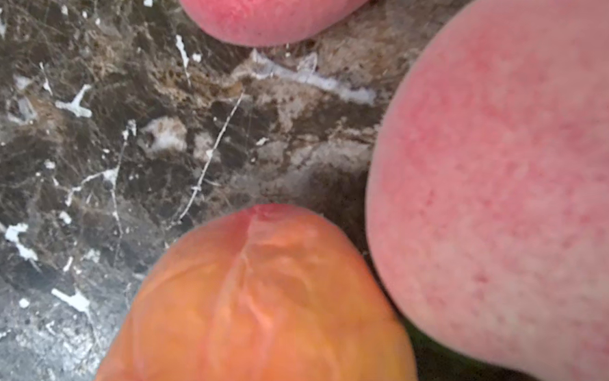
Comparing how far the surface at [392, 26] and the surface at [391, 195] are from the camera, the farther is the surface at [392, 26].
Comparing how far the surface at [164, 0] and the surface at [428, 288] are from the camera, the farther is the surface at [164, 0].
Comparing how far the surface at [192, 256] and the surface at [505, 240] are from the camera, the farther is the surface at [192, 256].
